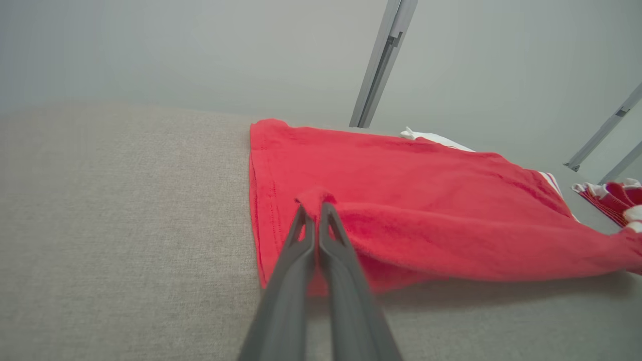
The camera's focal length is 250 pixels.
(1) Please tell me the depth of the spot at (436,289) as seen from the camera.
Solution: Approximately 18.6cm
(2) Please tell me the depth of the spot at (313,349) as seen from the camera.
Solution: Approximately 13.5cm
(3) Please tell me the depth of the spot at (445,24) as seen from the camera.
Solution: Approximately 58.1cm
